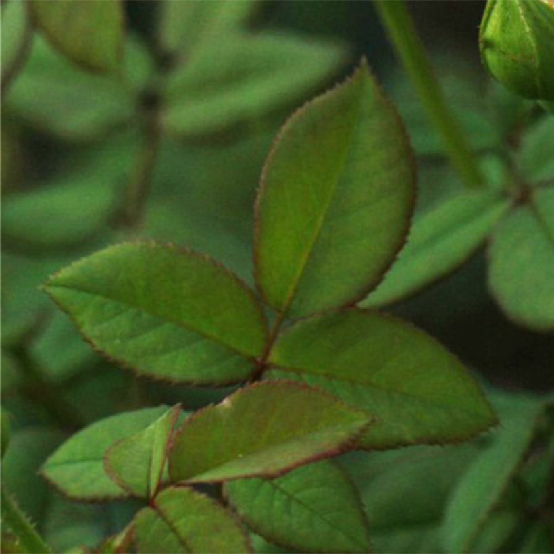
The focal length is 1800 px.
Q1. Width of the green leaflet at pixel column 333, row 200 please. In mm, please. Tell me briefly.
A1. I'd estimate 23 millimetres.

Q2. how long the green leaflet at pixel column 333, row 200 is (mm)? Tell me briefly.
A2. Around 39 millimetres long.

